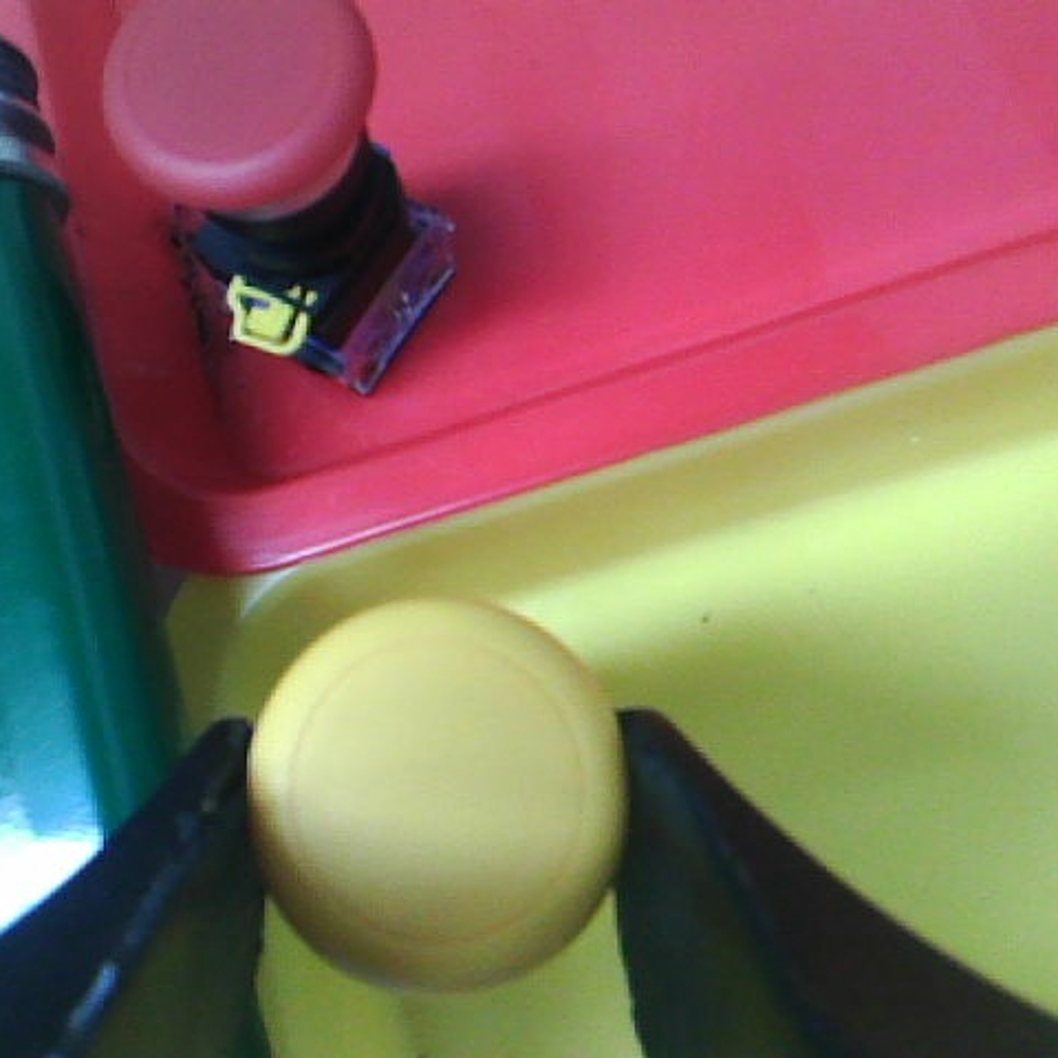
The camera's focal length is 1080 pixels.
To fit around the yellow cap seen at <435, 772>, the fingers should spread 3.5 centimeters.
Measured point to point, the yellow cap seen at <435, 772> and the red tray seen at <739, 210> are 16.1 centimeters apart.
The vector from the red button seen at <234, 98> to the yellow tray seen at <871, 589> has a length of 13.9 centimeters.
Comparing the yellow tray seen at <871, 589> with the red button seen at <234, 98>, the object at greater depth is the yellow tray.
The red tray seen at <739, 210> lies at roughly 22.2 centimeters from the camera.
